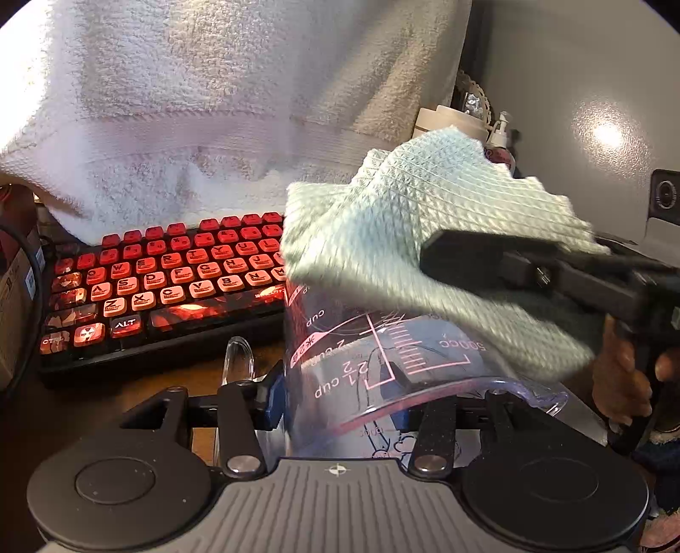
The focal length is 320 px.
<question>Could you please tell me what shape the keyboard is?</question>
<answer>The keyboard is rectangular.</answer>
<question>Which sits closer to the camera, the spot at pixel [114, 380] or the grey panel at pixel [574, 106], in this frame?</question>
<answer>the spot at pixel [114, 380]</answer>
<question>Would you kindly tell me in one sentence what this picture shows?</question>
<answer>The picture shows two grippers handling a clear measuring cup and a pale green cloth, with a red-keyed keyboard and a white towel behind them.</answer>
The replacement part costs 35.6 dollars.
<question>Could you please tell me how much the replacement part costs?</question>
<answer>The replacement part costs 35.6 dollars.</answer>
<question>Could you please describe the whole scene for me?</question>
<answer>A clear measuring cup with printed markings is held in a black and grey gripper, while a second black gripper on the right holds a pale green textured cloth over it. Behind them are a keyboard with red keys and a large white towel. A grey surface and a few containers are in the background on the right.</answer>
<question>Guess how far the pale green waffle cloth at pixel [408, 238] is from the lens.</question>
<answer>about 0.101 meters</answer>
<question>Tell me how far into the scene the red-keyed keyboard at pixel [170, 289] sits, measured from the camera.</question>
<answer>about 0.171 meters</answer>
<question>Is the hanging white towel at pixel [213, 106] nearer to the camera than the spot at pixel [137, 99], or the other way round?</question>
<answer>the spot at pixel [137, 99]</answer>
